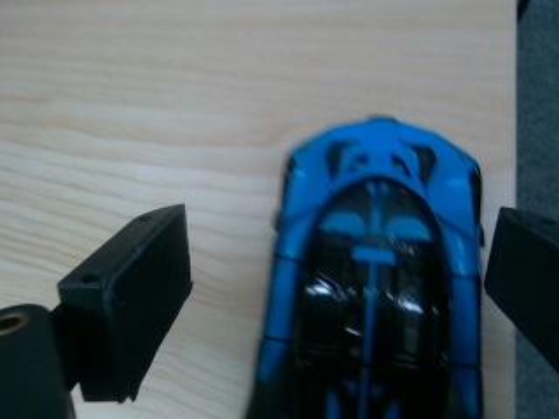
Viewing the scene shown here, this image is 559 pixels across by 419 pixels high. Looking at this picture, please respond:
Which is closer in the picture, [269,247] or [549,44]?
[269,247]

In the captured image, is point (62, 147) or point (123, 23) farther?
point (123, 23)

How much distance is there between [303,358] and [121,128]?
0.467 ft

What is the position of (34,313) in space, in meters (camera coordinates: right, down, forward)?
(-0.041, 0.017, 0.065)

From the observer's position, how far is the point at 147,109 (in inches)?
7.49

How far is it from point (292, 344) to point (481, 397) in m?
0.055

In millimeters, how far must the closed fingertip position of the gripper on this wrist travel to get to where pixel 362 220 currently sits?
13

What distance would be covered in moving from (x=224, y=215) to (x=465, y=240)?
0.092m

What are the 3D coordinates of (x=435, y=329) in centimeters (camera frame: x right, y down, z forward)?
(4.4, 3.3, 10.3)

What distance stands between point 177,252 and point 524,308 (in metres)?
0.081

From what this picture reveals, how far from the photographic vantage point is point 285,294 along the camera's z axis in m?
0.115

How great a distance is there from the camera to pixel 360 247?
113 millimetres

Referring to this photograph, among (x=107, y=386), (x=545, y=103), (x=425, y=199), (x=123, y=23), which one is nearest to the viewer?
(x=107, y=386)

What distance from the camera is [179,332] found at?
14.2 centimetres

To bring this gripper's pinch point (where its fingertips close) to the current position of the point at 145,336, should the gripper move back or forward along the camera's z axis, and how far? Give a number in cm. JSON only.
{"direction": "back", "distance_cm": 3.4}

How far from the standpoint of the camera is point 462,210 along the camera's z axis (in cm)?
11.7

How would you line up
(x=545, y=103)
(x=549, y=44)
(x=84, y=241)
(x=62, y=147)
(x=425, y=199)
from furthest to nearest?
(x=549, y=44) > (x=545, y=103) > (x=62, y=147) > (x=84, y=241) > (x=425, y=199)

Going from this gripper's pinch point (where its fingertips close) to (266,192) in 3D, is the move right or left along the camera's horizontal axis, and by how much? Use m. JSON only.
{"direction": "left", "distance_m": 0.020}

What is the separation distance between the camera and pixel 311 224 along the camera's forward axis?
0.123 m

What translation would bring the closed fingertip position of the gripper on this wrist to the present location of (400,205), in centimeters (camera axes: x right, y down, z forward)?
(2.4, -0.8, 0.7)

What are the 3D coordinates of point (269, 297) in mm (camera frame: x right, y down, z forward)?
(-3, 27, 117)

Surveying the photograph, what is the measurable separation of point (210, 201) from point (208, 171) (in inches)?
0.58

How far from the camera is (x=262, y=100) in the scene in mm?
179

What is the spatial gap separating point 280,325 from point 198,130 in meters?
0.105

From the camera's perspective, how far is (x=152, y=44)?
0.687 ft

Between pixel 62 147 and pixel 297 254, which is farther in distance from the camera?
pixel 62 147

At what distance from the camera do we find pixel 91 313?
0.215 feet
